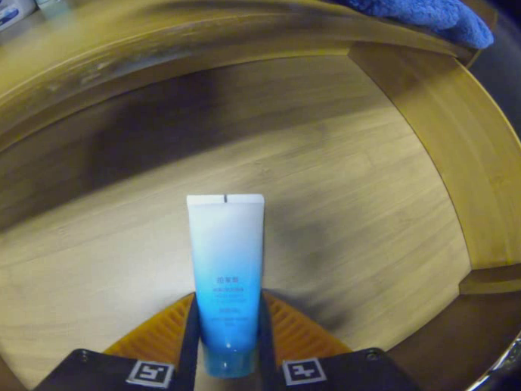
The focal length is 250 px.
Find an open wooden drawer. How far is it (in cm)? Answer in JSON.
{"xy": [331, 174], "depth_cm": 18.1}
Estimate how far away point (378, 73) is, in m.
0.193
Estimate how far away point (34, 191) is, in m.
0.170
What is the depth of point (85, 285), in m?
0.157
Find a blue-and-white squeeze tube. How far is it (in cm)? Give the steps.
Location: (226, 265)
Opposite edges: (195, 286), (261, 286)
Size in pixels = 261 - 195 = 66 px
Actual size ≈ 3.5 cm
Distance = focal length · actual size / size in pixels = 250 · 3.5 / 66 = 13.3 cm
